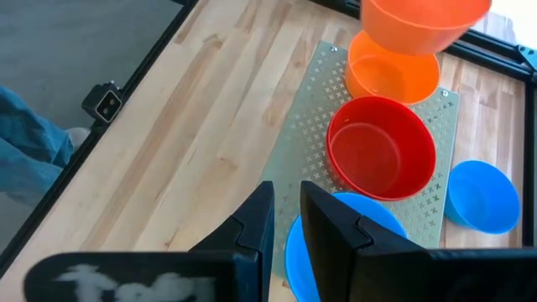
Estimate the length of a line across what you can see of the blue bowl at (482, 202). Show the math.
Real size ~ 10.8 cm
Edge pixels: (475, 228), (493, 167)
Apparent size = sqrt((493 - 475)**2 + (228 - 167)**2) = 64 px
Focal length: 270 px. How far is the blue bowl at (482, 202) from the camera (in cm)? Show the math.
Distance from the camera = focal length * real size / apparent size = 270 * 10.8 / 64 = 45.6 cm
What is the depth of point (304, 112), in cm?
35.5
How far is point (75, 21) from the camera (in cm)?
150.7
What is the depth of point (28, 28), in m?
1.463
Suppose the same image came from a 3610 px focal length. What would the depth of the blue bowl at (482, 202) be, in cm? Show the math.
Distance from the camera = focal length * real size / apparent size = 3610 * 10.8 / 64 = 609.2 cm
